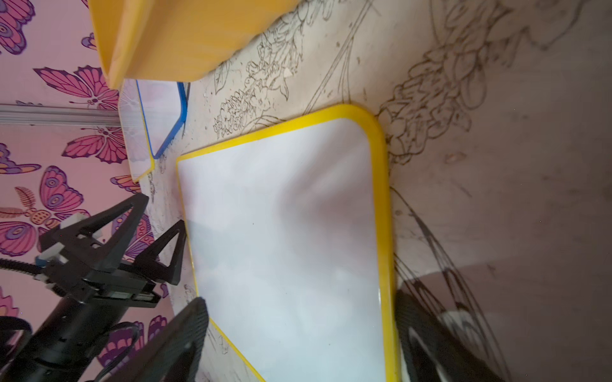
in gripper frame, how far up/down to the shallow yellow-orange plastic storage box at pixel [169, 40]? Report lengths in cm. The up/down move of the end effector in its own frame that lines it up with the shallow yellow-orange plastic storage box at pixel [169, 40] is 10.3 centimetres up.
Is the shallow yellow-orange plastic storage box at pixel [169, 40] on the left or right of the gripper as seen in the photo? To line up with the shallow yellow-orange plastic storage box at pixel [169, 40], the gripper must shift left.
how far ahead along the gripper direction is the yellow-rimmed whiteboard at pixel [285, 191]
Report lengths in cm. The forward offset of the yellow-rimmed whiteboard at pixel [285, 191] from the gripper's fingertips along the gripper's pointing direction is 6.2 centimetres.
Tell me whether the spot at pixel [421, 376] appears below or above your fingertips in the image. In the image, the spot at pixel [421, 376] is below the fingertips.
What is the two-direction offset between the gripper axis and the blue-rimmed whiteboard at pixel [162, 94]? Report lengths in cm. Aligning the claw with the blue-rimmed whiteboard at pixel [162, 94] in the gripper frame takes 20.1 centimetres to the left and 6.1 centimetres up.
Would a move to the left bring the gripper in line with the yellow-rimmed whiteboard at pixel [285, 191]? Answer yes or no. yes
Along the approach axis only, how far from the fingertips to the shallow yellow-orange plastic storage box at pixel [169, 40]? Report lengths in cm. Along the tool axis, the shallow yellow-orange plastic storage box at pixel [169, 40] sits beyond the tool tip by 7.8 centimetres.
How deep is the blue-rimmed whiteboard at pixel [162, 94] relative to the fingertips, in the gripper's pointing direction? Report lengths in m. Along where the gripper points, the separation between its tips and the blue-rimmed whiteboard at pixel [162, 94] is 0.267 metres.
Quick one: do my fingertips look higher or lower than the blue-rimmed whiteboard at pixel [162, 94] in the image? The fingertips are lower in the image.
